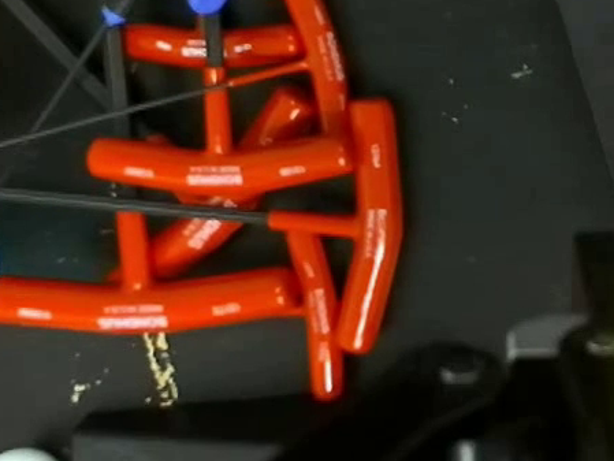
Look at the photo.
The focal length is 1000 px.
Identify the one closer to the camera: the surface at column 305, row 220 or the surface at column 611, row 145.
That would be the surface at column 611, row 145.
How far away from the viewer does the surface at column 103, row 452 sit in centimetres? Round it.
47 cm or so.
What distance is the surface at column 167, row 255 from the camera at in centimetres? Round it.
It's roughly 42 cm from the lens.
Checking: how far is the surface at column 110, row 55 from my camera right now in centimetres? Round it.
Roughly 41 cm.
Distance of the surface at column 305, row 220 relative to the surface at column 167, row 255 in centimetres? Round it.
Approximately 6 cm.
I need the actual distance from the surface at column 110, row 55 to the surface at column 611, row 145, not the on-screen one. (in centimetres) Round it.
Estimated: 20 cm.
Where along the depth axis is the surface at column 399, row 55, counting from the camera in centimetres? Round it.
It's about 39 cm away.
